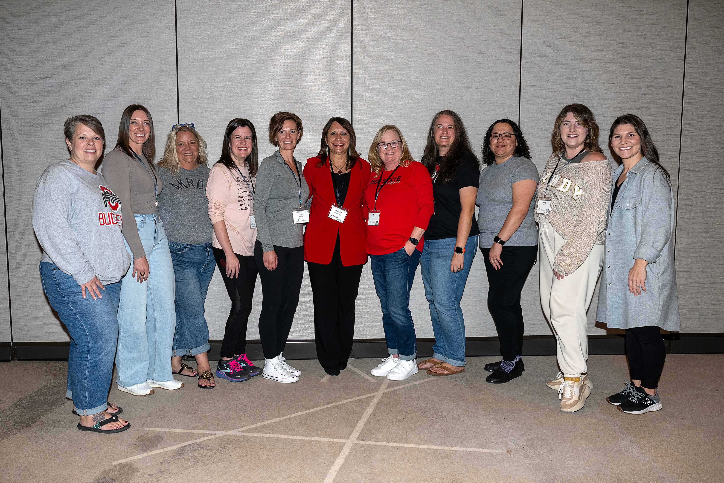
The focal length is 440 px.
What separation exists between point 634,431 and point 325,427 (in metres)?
1.78

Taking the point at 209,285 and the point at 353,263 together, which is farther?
the point at 209,285

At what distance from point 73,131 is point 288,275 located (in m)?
1.55

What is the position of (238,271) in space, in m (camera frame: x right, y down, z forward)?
(-0.86, 0.21, 3.09)

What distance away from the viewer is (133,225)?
2701 millimetres

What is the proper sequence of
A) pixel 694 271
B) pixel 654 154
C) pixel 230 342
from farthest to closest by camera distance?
pixel 694 271 → pixel 230 342 → pixel 654 154

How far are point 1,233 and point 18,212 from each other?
0.76 feet

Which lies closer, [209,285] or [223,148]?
[223,148]

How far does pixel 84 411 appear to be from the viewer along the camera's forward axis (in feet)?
8.14

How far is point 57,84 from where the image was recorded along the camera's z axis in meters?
3.57

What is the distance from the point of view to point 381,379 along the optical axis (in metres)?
3.29

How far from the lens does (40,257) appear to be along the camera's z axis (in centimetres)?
354

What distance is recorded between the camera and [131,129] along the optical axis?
286 centimetres

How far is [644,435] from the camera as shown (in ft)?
8.17

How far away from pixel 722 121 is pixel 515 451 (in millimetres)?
3508

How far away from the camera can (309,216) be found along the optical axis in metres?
3.17

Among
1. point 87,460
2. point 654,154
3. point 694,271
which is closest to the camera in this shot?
point 87,460

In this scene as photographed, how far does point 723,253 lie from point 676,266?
44 cm

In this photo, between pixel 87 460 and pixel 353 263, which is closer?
pixel 87 460

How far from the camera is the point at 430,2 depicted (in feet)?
11.9

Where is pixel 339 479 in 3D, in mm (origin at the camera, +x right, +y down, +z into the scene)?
(-105, 1117, 2084)

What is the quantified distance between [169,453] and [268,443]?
0.50m

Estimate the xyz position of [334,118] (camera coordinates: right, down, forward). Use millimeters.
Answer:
(-203, -893, 3211)
